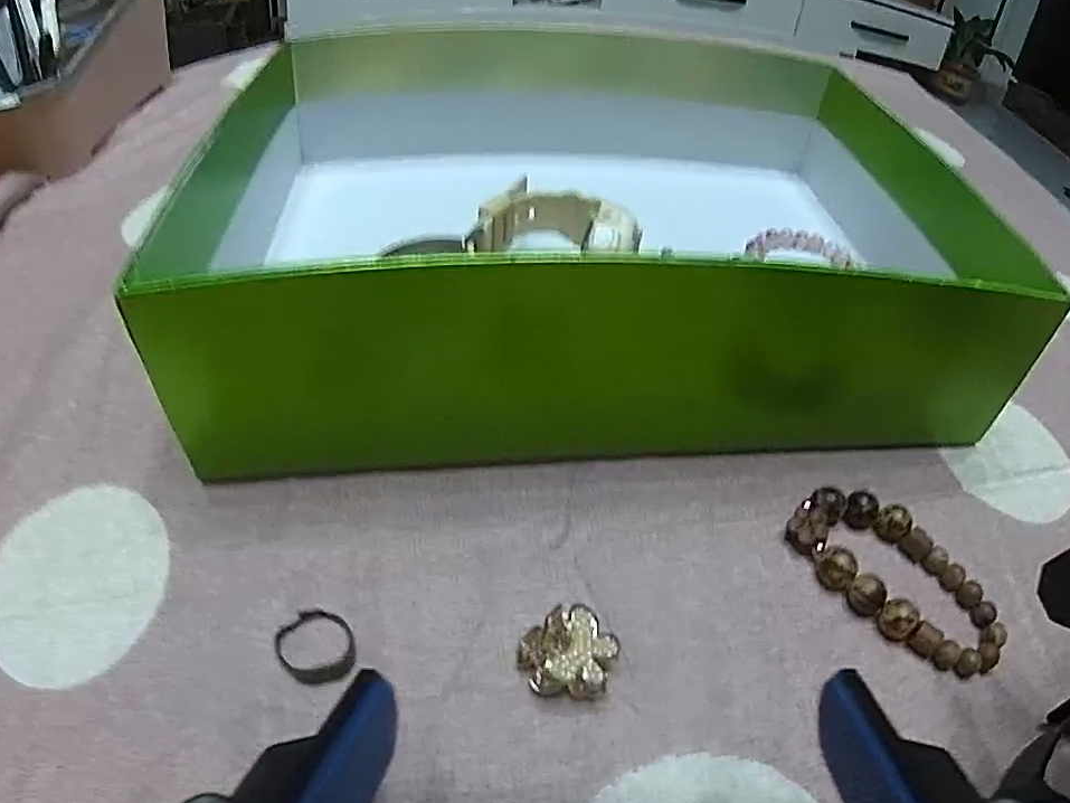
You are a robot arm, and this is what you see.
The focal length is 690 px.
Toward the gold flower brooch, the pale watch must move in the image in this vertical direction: down.
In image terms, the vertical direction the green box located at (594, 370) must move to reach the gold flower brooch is down.
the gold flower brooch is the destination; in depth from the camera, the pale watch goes closer
